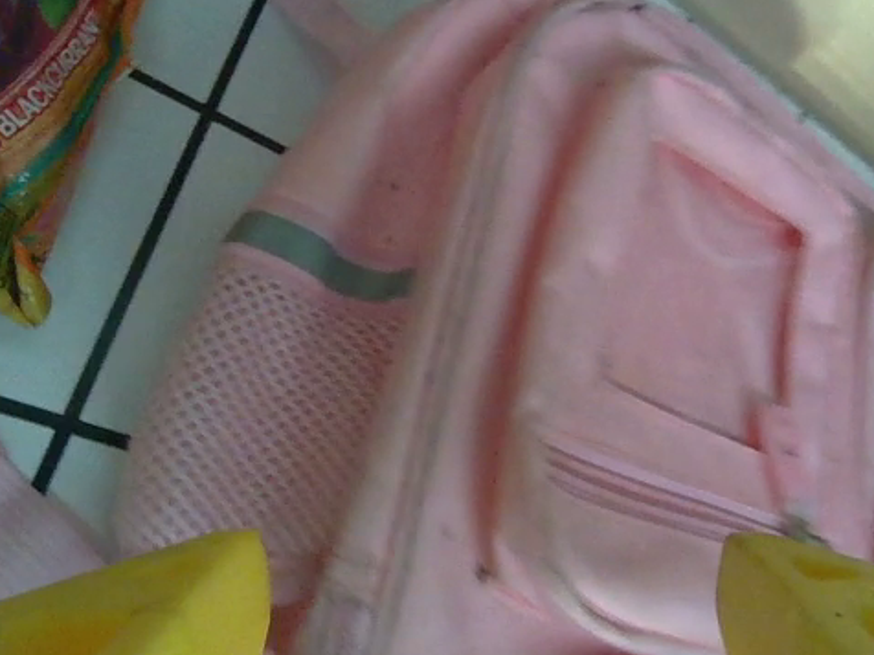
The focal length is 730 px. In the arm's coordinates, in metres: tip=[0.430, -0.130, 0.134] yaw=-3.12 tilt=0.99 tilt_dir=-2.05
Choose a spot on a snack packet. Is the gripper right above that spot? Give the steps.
Snack packet: at (6, 63)
Going straight down, the gripper lands at: (208, 573)
Gap right in the picture ≈ -0.069 m
Gap up in the picture ≈ 0.110 m
Picture right, in the arm's axes = (cos(yaw), sin(yaw)) = (cos(-3.12), sin(-3.12)) = (-1.000, -0.022)
Picture up, in the arm's axes = (-sin(yaw), cos(yaw)) = (0.022, -1.000)
Move = gap right × picture right + gap up × picture up = -0.069 × (-1.000, -0.022) + 0.110 × (0.022, -1.000) = (0.071, -0.108) m
Goal = tip + move = (0.430, -0.130) + (0.071, -0.108) = (0.501, -0.238) m
Distance to move = √(0.071² + (-0.108)²) = 0.129 m
Lined up (within 0.02 m)? 0.129 ≥ 0.02, so no
